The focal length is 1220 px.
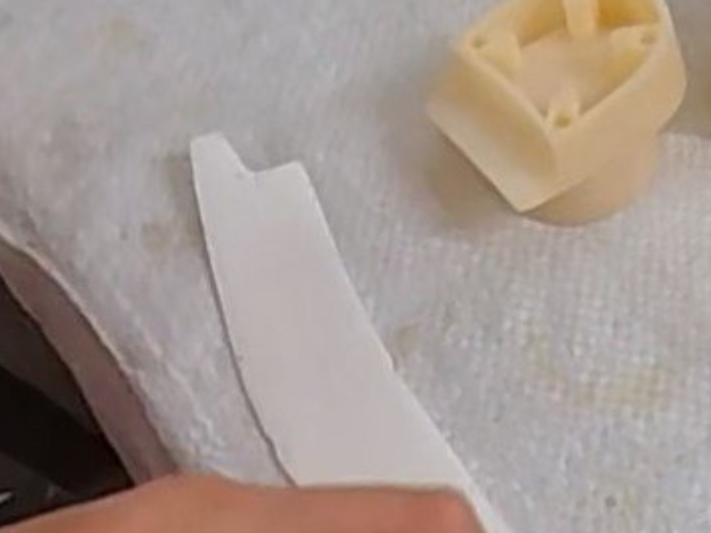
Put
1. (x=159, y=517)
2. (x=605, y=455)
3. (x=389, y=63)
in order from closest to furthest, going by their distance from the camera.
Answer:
(x=159, y=517) < (x=605, y=455) < (x=389, y=63)

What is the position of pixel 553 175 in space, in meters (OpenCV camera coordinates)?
(0.048, -0.022, 0.293)

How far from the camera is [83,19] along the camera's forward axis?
369 millimetres

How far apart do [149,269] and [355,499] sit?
0.13 meters

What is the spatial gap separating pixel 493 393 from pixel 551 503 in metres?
0.03

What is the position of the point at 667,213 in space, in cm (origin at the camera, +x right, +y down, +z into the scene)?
(8.2, -1.4, 31.4)

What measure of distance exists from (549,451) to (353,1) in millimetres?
149

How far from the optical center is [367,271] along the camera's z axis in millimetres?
317

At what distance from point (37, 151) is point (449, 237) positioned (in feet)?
0.38

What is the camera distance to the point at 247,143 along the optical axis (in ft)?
1.11

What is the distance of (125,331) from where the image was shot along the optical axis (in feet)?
1.05

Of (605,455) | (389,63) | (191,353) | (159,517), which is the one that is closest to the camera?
(159,517)

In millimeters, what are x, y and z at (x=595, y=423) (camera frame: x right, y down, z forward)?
(57, 38, 289)

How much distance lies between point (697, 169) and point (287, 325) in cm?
11.6

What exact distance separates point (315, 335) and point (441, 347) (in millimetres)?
31

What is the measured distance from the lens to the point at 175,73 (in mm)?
356

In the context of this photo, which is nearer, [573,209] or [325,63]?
[573,209]

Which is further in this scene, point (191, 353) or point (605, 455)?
point (191, 353)

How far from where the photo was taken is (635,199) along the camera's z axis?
31.6 cm

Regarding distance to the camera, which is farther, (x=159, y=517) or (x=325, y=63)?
(x=325, y=63)

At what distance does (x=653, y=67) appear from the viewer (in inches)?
11.39

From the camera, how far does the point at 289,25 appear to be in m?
0.36

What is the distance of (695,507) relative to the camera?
27.7cm
